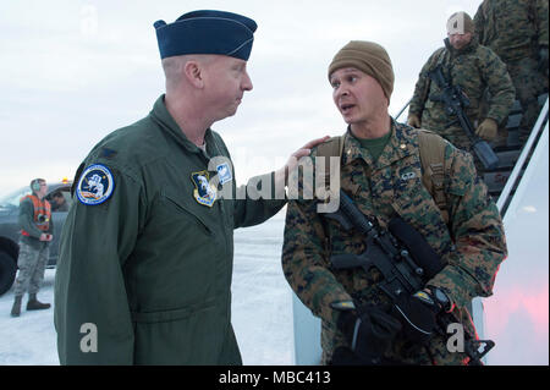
depth of the black glove at (369, 331)
Measure in cm. 140 cm
depth of the black rifle at (399, 264)
Measure in cm. 162 cm
depth of the blue flight cap
Measure in cm. 154 cm
depth of the air force officer in green flight suit
Measure in cm. 141 cm
depth of the point at (172, 333)
Measure in cm. 142 cm
depth of the point at (328, 248)
Measure in cm. 173 cm
Tell me the distance between the blue flight cap at (207, 34) and the black rifle at (399, 264). Measure in cm. 90 cm
